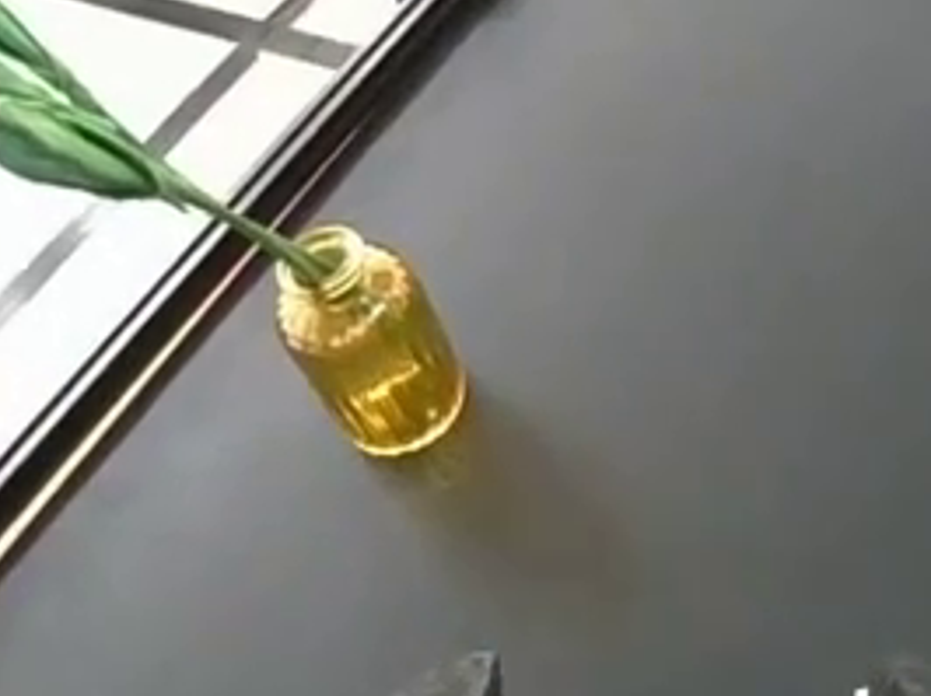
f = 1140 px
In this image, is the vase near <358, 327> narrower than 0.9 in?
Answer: No
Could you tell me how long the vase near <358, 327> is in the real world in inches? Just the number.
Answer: 4.0
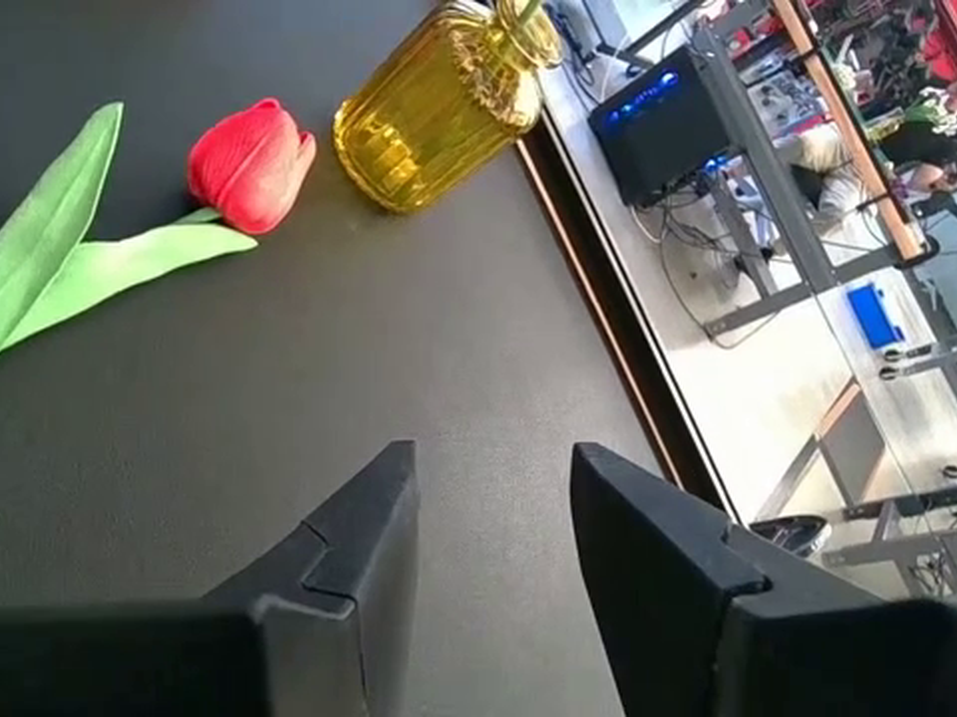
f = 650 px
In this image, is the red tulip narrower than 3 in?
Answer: Yes
